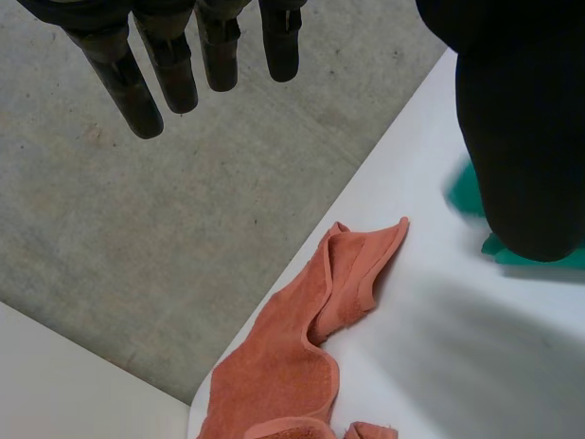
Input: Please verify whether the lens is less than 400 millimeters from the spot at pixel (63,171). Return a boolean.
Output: false
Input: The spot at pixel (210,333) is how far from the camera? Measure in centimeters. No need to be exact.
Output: 70 centimeters
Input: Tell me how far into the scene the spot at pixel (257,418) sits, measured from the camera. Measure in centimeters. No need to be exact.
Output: 41 centimeters
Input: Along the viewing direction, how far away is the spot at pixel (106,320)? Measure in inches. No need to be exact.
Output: 26 inches
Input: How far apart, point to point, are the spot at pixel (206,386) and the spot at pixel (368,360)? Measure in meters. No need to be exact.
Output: 0.45 meters
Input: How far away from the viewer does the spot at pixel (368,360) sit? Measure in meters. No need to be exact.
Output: 0.33 meters
